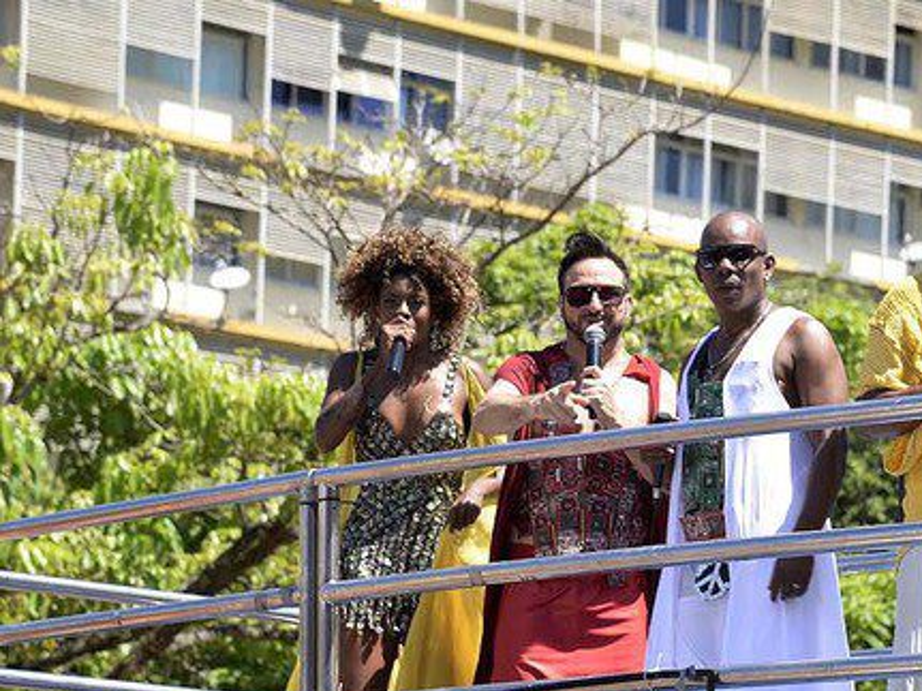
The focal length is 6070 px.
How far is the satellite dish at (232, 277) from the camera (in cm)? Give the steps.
Endpoints: (208, 277), (251, 277)
Actual size ≈ 38.2 cm
Size in pixels = 251 − 208 = 43 px
Depth = focal length × actual size / size in pixels = 6070 × 38.2 / 43 = 5392.4 cm
